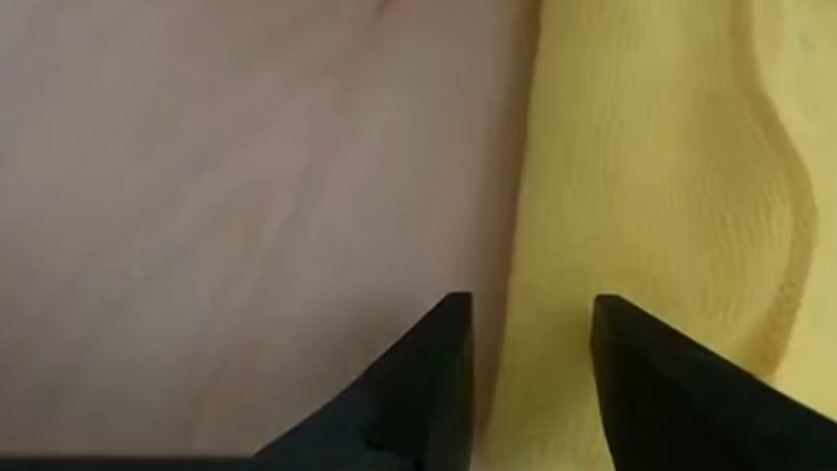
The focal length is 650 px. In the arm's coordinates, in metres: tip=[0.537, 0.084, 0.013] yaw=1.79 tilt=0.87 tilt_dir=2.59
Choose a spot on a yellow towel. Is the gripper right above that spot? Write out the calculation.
Yellow towel: at (760, 132)
Spot straight below the gripper: (453, 339)
Offset right in the picture: about 0.090 m
Offset up in the picture: about 0.057 m
Picture right, in the arm's axes = (cos(yaw), sin(yaw)) = (cos(1.79), sin(1.79)) = (-0.217, 0.976)
Picture up, in the arm's axes = (-sin(yaw), cos(yaw)) = (-0.976, -0.217)
Move = offset right * picture right + offset up * picture up = 0.090 * (-0.217, 0.976) + 0.057 * (-0.976, -0.217) = (-0.075, 0.075) m
Goal = tip + move = (0.537, 0.084) + (-0.075, 0.075) = (0.462, 0.159) m
Length of the move = sqrt((-0.075)^2 + 0.075^2) = 0.106 m
Lined up (within 0.02 m)? 0.106 >= 0.02, so no
